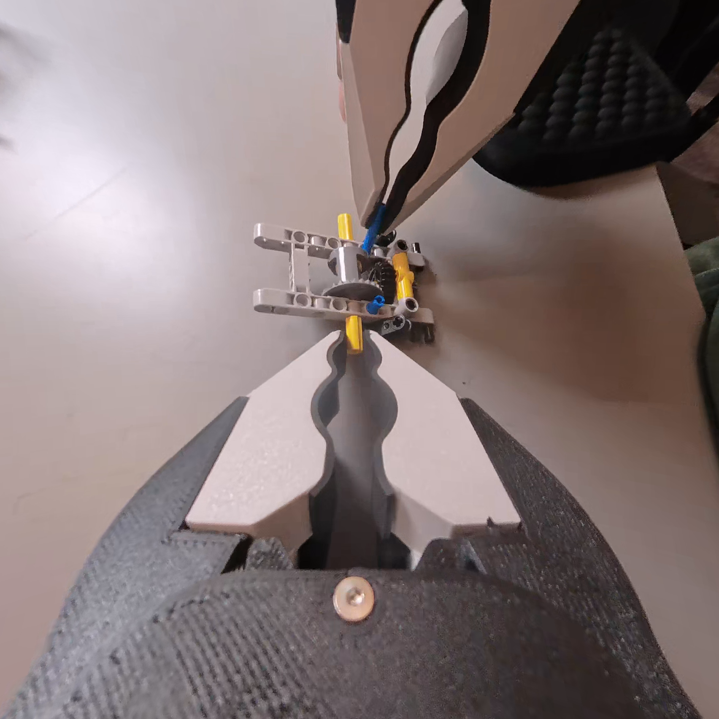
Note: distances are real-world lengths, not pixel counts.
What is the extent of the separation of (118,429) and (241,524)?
10.6 centimetres

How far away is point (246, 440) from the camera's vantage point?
0.081 m

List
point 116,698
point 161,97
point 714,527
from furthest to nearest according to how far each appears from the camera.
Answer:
point 161,97 > point 714,527 > point 116,698

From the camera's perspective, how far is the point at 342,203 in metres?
0.196

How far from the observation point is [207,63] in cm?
21.6

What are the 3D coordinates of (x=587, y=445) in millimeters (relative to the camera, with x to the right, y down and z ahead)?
(113, 43, 169)

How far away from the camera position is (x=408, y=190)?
0.443 ft

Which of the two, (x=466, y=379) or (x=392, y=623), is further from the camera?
(x=466, y=379)

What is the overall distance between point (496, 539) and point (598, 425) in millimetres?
148

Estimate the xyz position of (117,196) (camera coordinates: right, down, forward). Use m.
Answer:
(-0.124, -0.083, 0.174)

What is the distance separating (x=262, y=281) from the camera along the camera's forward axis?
0.171 meters

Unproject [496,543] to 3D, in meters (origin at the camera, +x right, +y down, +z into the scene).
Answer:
(0.025, 0.033, 0.061)

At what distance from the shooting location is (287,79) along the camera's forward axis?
223 mm

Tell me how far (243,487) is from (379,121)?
0.121 meters

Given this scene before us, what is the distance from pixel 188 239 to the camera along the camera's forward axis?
172 millimetres

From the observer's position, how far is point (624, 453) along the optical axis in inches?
6.71

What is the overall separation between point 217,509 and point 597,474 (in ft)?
0.575

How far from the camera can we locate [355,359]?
16.5 centimetres

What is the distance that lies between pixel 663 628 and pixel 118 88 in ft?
1.268

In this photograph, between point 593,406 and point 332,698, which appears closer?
point 332,698

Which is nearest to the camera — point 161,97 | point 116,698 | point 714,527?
point 116,698

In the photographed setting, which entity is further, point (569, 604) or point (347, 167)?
point (347, 167)

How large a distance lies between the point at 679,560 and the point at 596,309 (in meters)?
0.129
